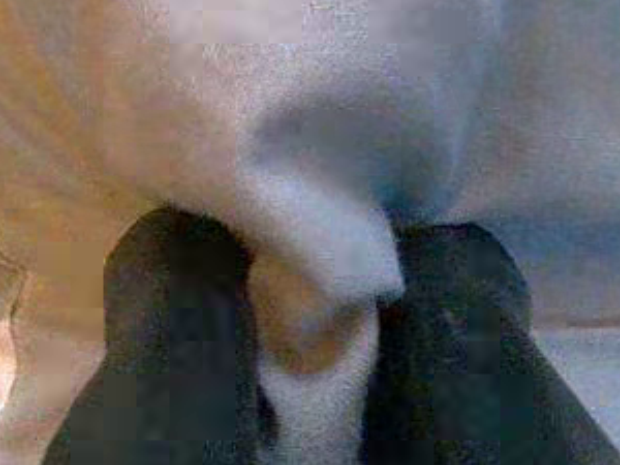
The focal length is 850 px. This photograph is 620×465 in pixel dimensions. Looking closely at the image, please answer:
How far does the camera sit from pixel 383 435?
71 millimetres

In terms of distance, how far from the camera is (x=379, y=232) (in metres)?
0.071

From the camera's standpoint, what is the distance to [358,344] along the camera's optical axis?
0.072 m

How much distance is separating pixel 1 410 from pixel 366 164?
8.7 cm

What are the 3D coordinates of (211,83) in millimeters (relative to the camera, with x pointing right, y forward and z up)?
(-8, 65, 12)

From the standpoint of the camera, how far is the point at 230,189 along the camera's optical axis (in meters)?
0.066

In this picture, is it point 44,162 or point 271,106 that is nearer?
point 271,106

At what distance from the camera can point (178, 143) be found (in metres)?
0.068

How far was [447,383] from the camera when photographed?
66 millimetres

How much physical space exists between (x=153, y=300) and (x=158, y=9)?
24mm

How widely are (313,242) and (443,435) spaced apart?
0.058ft

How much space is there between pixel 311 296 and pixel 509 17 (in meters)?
0.028

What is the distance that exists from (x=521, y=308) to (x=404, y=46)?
0.028 metres

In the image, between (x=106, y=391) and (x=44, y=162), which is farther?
(x=44, y=162)

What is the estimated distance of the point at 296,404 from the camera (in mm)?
70

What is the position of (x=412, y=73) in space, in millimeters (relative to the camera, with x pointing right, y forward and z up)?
(8, 66, 12)

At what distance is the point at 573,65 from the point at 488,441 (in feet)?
0.114

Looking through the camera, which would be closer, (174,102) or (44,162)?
(174,102)

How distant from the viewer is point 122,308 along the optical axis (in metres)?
0.070

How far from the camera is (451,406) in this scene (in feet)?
0.212

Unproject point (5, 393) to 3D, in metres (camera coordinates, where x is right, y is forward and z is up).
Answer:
(-0.049, 0.129, -0.026)
